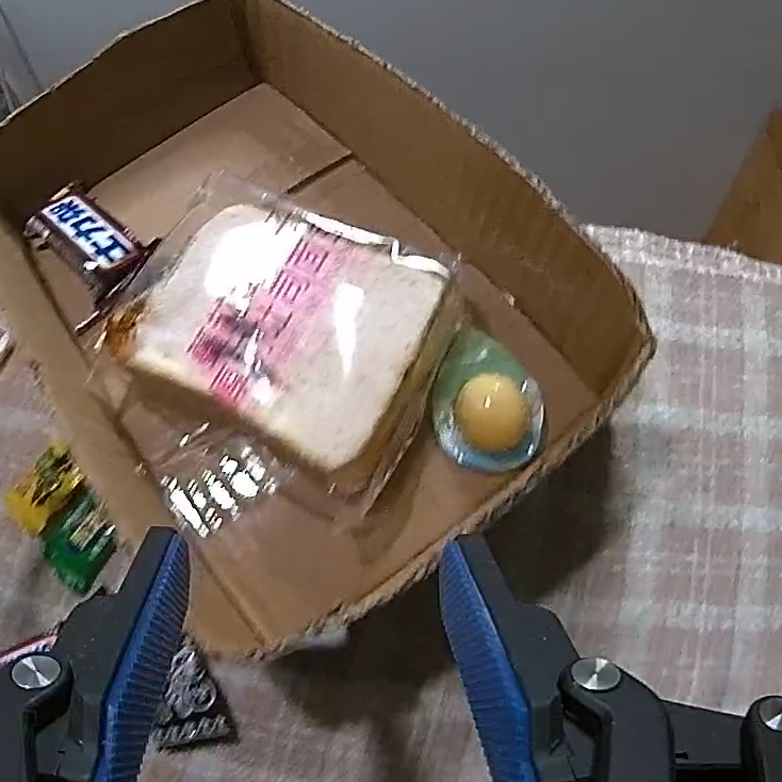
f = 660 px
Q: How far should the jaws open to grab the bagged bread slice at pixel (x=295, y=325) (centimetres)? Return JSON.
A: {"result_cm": 10}
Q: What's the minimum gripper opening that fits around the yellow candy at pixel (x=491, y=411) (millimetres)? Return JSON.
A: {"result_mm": 25}
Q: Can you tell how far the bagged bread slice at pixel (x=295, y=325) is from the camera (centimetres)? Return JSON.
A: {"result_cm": 22}
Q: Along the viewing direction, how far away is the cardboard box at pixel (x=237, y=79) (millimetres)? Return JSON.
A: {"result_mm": 326}
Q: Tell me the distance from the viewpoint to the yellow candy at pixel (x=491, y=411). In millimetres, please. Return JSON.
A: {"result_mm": 221}
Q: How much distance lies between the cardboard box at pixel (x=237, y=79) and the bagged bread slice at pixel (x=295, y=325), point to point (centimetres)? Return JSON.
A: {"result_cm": 18}
